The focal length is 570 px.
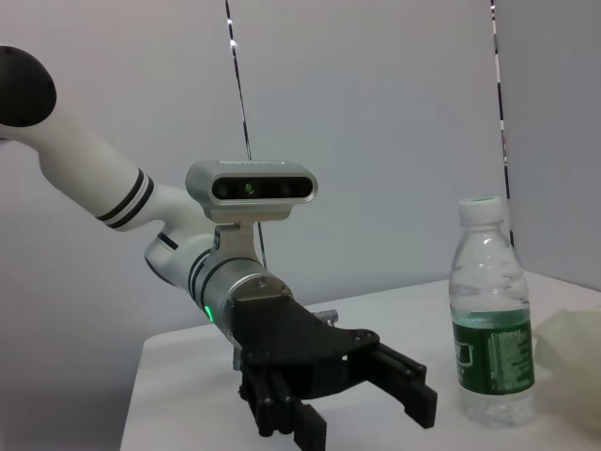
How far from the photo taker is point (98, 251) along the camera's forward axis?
0.81 meters

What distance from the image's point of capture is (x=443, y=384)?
534mm

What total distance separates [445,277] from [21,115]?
67.1 centimetres

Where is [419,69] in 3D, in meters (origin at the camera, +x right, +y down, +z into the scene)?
(0.171, -0.238, 0.868)

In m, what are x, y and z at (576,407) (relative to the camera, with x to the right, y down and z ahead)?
(0.212, 0.142, 0.452)

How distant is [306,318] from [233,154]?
19.93 inches

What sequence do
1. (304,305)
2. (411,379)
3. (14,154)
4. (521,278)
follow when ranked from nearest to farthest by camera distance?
(411,379) → (521,278) → (14,154) → (304,305)

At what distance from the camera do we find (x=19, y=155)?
78.1 cm

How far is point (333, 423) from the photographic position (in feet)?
1.59

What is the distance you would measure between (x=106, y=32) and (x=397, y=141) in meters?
0.45

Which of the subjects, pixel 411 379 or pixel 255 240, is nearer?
pixel 411 379

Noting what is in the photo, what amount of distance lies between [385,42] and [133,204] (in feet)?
1.65

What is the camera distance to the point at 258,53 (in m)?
0.83

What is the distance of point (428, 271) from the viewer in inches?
35.88

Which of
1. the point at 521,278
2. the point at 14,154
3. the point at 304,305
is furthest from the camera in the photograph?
the point at 304,305

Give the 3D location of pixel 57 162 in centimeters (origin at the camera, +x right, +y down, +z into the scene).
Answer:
(-20.9, -5.4, 48.3)

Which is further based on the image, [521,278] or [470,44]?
[470,44]

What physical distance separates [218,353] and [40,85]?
384 mm

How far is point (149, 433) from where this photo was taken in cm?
51.2

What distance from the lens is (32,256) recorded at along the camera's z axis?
0.80 m

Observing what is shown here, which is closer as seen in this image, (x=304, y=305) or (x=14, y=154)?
(x=14, y=154)

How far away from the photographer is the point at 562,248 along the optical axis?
0.81m
